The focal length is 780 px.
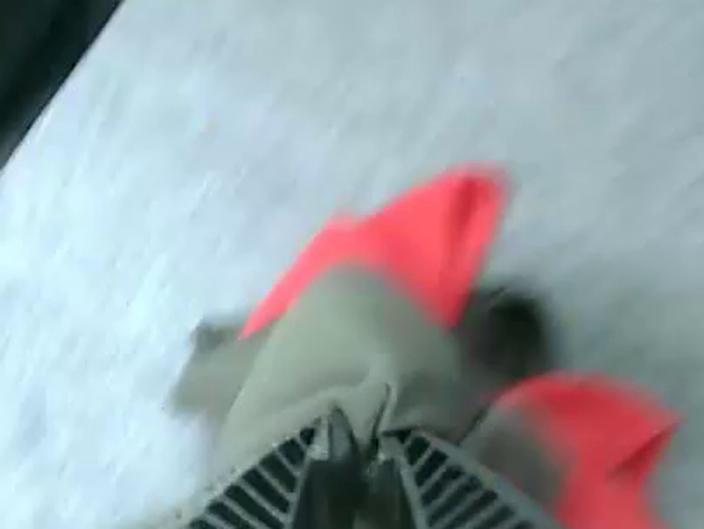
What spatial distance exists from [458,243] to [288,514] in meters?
0.251

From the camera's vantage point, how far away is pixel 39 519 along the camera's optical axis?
35.1cm

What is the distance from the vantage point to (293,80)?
1.341ft

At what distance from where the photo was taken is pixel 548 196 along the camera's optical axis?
1.176ft

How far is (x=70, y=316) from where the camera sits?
1.264 ft

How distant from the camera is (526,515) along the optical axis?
0.321 ft

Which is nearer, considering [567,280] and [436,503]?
[436,503]

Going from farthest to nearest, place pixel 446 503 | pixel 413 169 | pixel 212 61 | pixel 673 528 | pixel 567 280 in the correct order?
pixel 212 61 > pixel 413 169 > pixel 567 280 > pixel 673 528 > pixel 446 503

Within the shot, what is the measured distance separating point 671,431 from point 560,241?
95mm

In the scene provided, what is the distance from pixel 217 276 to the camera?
1.238 ft

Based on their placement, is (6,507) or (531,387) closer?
(531,387)

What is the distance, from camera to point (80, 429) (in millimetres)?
363

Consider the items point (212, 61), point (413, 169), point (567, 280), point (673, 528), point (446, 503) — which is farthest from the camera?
point (212, 61)

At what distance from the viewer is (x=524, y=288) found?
34.3cm

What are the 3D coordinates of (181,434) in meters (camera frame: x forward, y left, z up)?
(0.353, 0.076, -0.076)

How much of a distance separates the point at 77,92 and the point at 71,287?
111 millimetres

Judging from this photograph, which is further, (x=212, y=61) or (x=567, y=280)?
(x=212, y=61)

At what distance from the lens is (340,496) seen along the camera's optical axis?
0.120 m

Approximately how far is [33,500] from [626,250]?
11.25 inches

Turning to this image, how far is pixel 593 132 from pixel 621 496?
0.168 meters

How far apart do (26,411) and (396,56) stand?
24.6cm

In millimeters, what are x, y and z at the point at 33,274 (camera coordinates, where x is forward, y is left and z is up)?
(398, 155, -5)

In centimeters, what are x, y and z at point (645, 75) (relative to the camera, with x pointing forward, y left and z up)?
(37.1, -14.0, 9.0)
